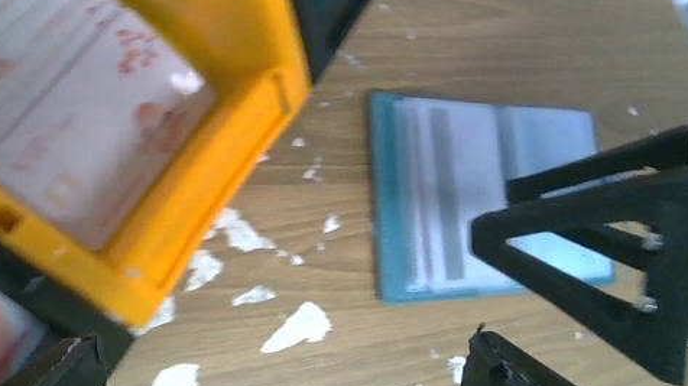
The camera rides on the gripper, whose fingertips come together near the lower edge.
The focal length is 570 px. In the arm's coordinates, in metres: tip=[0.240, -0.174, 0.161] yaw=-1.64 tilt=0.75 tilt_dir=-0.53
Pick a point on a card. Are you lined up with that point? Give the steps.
Card: at (84, 155)
Spot straight below the gripper: (155, 328)
Offset right in the image ≈ -0.026 m
Offset up in the image ≈ 0.065 m
Image right, in the arm's axes = (cos(yaw), sin(yaw)) = (cos(-1.64), sin(-1.64)) = (-0.069, -0.998)
Image up, in the arm's axes = (-sin(yaw), cos(yaw)) = (0.998, -0.069)
Move = offset right × image right + offset up × image up = -0.026 × (-0.069, -0.998) + 0.065 × (0.998, -0.069) = (0.067, 0.021) m
Goal = tip + move = (0.240, -0.174) + (0.067, 0.021) = (0.307, -0.153) m
Distance to move = √(0.067² + 0.021²) = 0.070 m
Lined up (within 0.02 m)? 0.070 ≥ 0.02, so no
